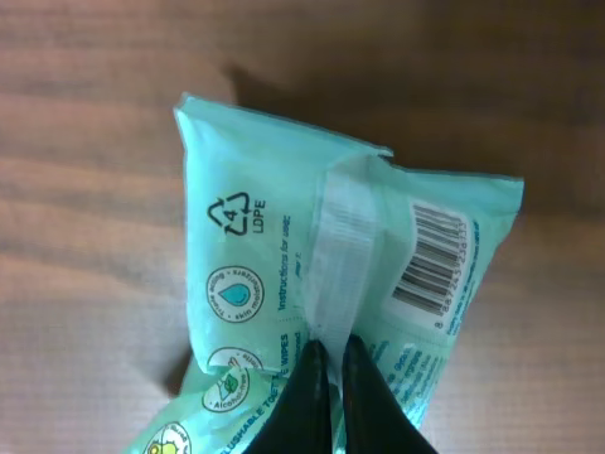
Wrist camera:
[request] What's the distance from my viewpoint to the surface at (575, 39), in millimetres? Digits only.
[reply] 99
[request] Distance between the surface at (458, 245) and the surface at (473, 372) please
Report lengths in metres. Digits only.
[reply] 0.046
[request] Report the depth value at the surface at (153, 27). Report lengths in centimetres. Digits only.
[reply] 10.9
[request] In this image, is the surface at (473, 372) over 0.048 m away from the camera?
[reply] yes
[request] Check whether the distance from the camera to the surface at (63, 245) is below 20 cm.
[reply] yes
